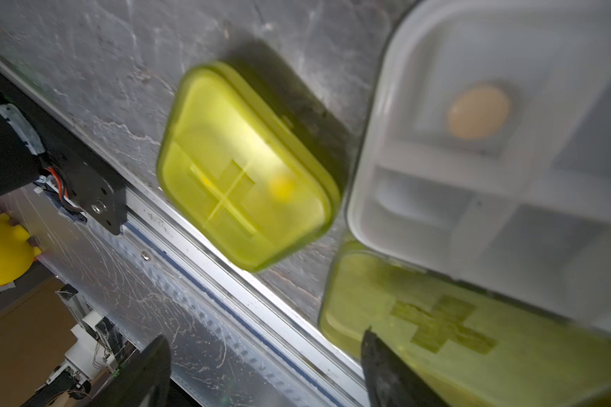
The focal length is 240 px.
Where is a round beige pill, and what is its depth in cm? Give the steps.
Location: (479, 110)
Edge pixels: (467, 90), (489, 136)
Size in the image = √((489 − 467)² + (136 − 90)²) = 51 px
Actual size ≈ 1.3 cm
Depth = focal length × actual size / size in the image = 240 × 1.3 / 51 = 6.1 cm
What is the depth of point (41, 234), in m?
0.407
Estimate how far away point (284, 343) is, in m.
0.191
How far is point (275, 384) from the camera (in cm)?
24.3
